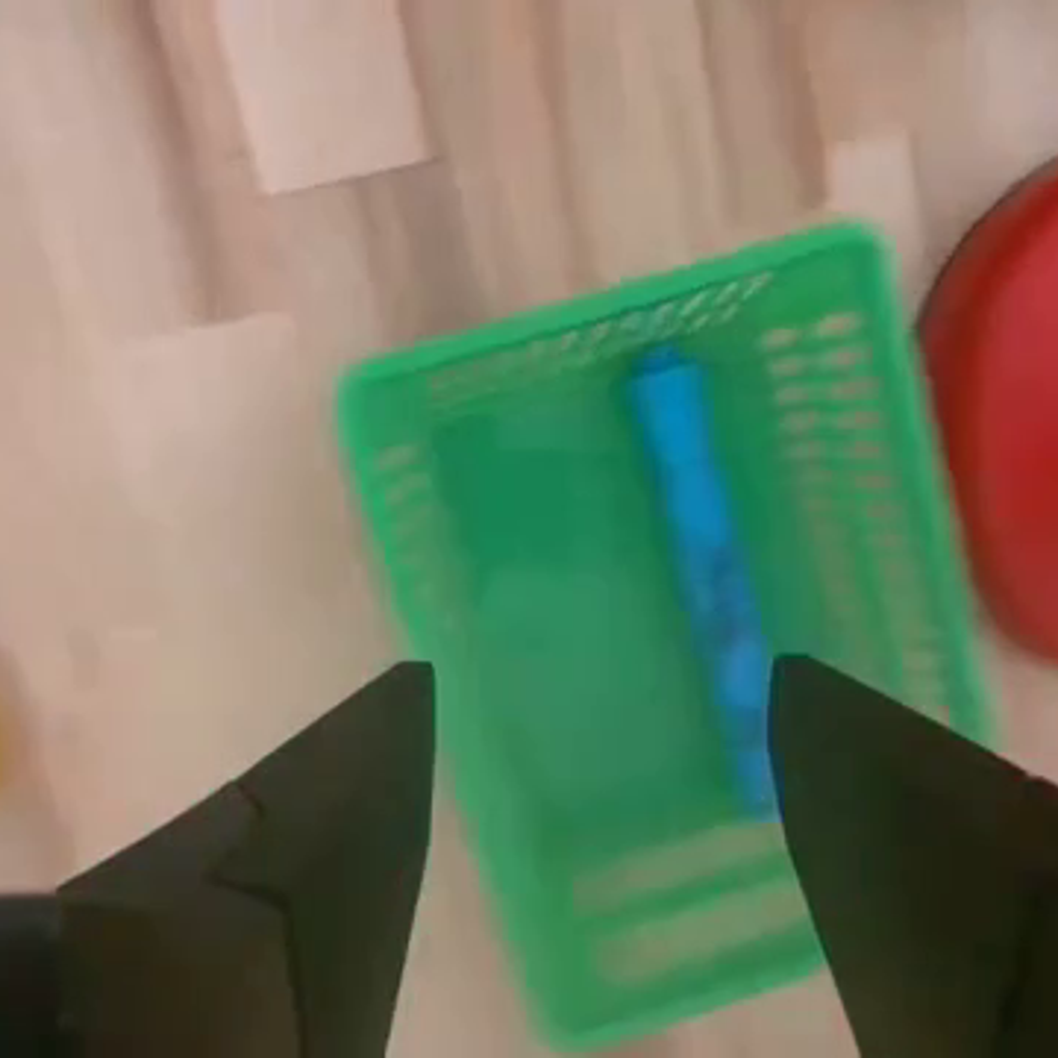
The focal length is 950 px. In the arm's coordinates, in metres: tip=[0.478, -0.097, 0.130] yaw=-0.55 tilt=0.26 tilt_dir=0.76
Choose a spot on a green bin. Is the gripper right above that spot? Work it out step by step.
Green bin: at (659, 615)
Going straight down, the gripper lands at: (523, 553)
Offset right in the image ≈ 0.036 m
Offset up in the image ≈ -0.017 m
Image right, in the arm's axes = (cos(yaw), sin(yaw)) = (cos(-0.55), sin(-0.55)) = (0.853, -0.523)
Image up, in the arm's axes = (-sin(yaw), cos(yaw)) = (0.523, 0.853)
Move = offset right × image right + offset up × image up = 0.036 × (0.853, -0.523) + (-0.017) × (0.523, 0.853) = (0.022, -0.033) m
Goal = tip + move = (0.478, -0.097) + (0.022, -0.033) = (0.500, -0.130) m
Distance to move = √(0.022² + (-0.033)²) = 0.040 m
Lined up (within 0.02 m)? 0.040 ≥ 0.02, so no
